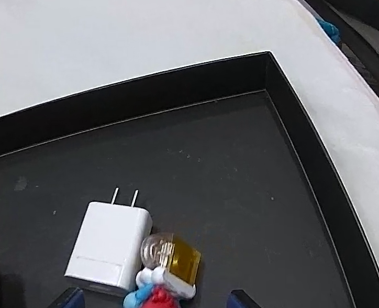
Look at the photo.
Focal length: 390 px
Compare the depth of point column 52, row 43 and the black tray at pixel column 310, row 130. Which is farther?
point column 52, row 43

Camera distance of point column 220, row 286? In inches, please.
7.3

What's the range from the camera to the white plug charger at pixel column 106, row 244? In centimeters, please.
18.4

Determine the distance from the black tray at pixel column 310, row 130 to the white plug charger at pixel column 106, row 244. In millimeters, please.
121

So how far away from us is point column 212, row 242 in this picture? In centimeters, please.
19.9

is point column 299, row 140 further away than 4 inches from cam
Yes.

